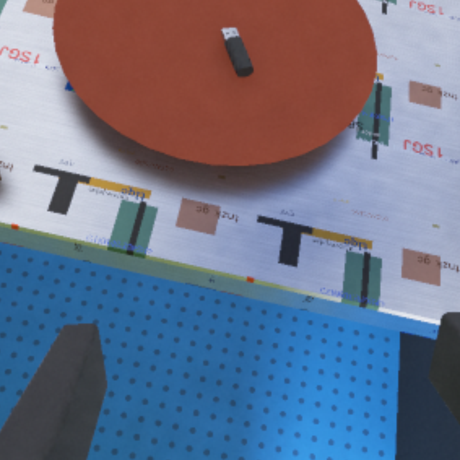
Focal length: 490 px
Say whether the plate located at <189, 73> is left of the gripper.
yep

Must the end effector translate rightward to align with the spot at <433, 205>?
yep

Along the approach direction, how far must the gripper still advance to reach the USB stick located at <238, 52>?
The USB stick located at <238, 52>: 33.5 cm.

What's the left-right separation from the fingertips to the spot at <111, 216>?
Something like 7.3 cm left.

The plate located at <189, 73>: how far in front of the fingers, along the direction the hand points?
Around 32.8 cm forward.

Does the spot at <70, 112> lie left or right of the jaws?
left

